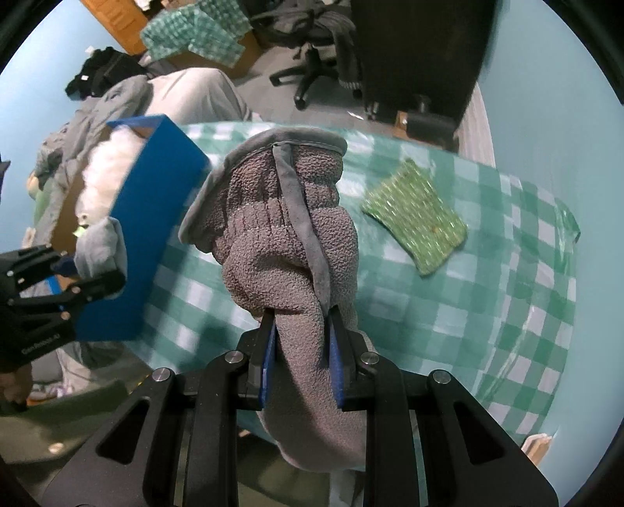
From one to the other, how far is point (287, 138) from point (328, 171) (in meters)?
0.03

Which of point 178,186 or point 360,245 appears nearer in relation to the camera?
point 360,245

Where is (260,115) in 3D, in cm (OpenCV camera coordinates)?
(-24.5, -82.6, 126.7)

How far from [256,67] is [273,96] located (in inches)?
19.54

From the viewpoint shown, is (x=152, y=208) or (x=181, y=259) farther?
(x=181, y=259)

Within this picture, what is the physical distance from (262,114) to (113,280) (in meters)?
1.41

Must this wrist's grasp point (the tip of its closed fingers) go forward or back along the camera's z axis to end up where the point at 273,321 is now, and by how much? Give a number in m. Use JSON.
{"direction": "back", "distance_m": 0.026}

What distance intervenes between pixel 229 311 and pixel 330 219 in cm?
20.2

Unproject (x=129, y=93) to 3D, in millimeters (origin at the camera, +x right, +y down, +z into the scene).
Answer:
(-837, -777, 745)

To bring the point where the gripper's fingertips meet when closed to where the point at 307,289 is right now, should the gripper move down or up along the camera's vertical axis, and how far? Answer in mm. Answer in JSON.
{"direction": "up", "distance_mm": 20}

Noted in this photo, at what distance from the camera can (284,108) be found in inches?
48.65

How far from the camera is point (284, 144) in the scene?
0.10 meters

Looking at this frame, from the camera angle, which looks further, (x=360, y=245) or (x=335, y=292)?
(x=360, y=245)

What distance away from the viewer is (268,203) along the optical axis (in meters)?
0.11

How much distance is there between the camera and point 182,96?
0.84 meters

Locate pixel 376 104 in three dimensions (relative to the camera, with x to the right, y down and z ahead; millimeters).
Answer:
(367, -725, 974)

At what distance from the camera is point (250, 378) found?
6.9cm

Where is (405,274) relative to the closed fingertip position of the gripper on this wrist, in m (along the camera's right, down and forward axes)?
(0.104, -0.014, 0.099)

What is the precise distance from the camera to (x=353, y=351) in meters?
0.08

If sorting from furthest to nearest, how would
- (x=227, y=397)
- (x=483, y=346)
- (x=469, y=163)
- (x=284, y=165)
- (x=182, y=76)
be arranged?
(x=182, y=76) → (x=469, y=163) → (x=483, y=346) → (x=284, y=165) → (x=227, y=397)

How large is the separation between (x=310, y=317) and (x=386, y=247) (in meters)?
0.16

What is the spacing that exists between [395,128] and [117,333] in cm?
120.2

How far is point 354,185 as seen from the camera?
0.26m

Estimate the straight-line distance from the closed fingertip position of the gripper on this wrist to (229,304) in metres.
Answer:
0.16

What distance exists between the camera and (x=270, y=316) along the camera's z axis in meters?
0.10

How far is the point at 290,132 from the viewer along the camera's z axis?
10.3 centimetres

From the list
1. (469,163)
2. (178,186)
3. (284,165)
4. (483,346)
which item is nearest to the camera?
(284,165)
